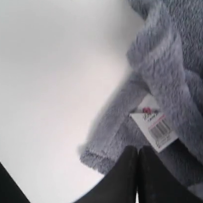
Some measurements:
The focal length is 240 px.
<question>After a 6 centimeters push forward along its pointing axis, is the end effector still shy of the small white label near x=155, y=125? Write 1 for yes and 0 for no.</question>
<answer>1</answer>
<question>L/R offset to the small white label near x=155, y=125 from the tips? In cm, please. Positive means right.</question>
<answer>+1.7</answer>
